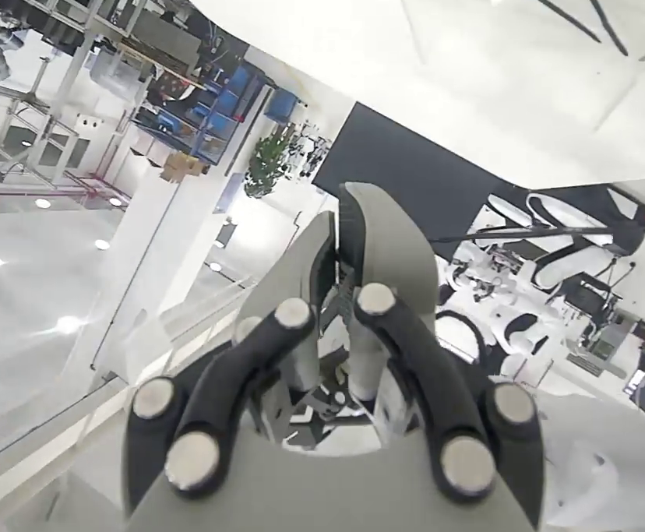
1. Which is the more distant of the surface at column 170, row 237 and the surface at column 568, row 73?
The surface at column 170, row 237
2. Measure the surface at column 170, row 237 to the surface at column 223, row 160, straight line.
About 1.22 metres
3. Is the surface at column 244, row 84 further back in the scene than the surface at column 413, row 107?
Yes
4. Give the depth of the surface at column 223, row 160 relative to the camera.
About 4.73 metres
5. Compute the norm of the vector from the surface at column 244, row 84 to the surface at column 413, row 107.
About 4.67 metres
